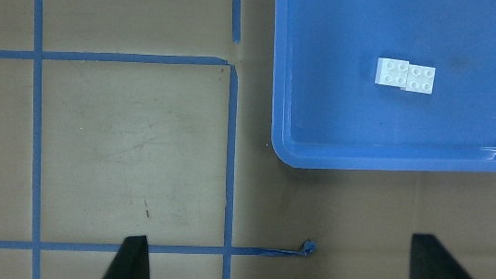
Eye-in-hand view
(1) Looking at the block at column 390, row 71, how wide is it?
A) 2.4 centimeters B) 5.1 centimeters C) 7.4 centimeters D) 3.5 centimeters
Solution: D
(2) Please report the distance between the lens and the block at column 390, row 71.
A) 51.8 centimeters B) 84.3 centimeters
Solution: A
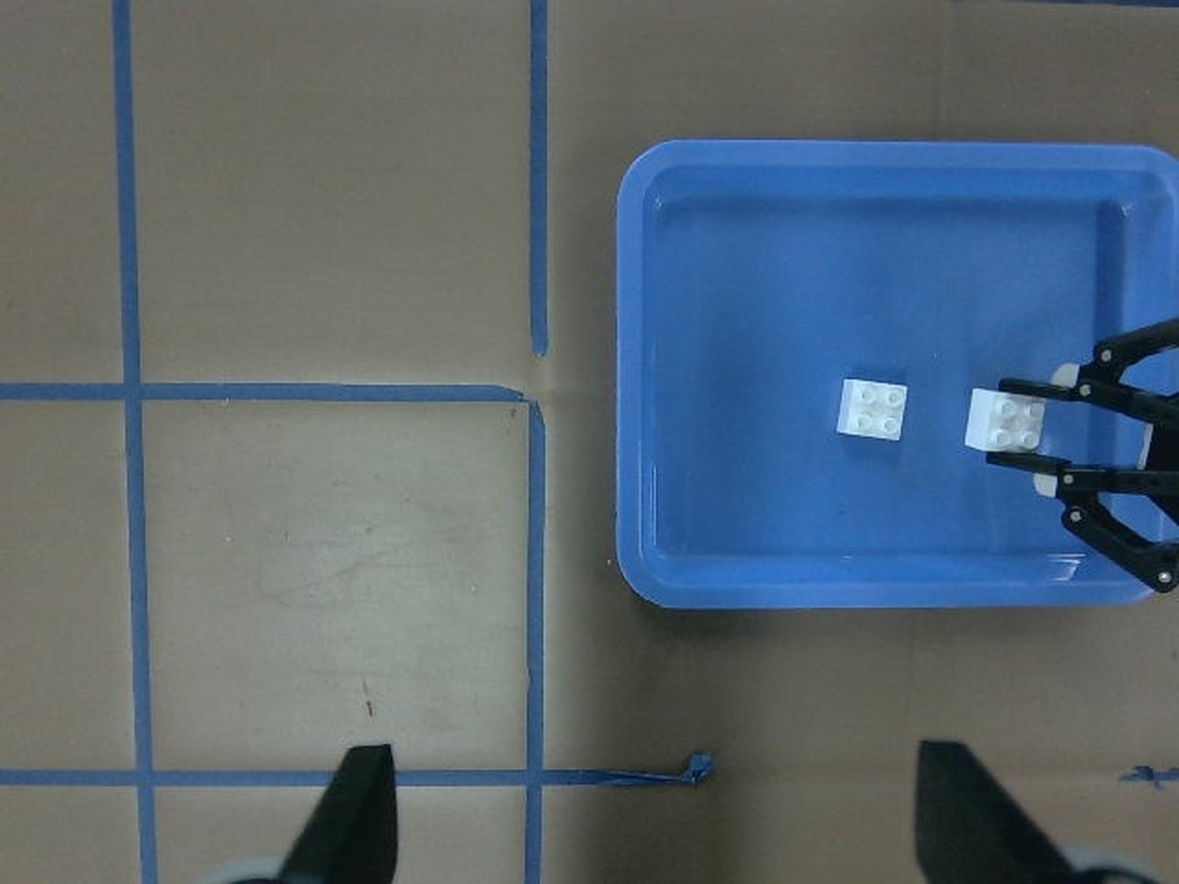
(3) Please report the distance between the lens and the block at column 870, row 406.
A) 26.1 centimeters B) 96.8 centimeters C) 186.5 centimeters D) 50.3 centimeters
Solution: D
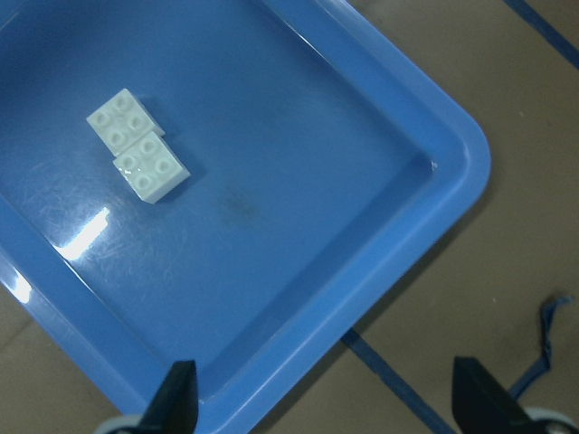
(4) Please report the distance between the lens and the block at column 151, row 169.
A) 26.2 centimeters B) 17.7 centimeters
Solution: A
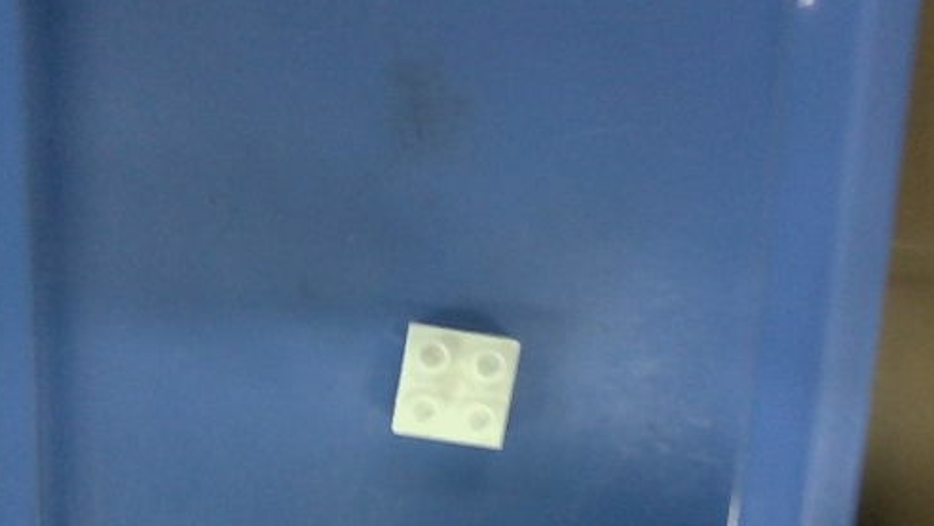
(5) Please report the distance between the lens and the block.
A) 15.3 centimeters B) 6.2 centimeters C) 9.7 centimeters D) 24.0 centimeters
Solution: D
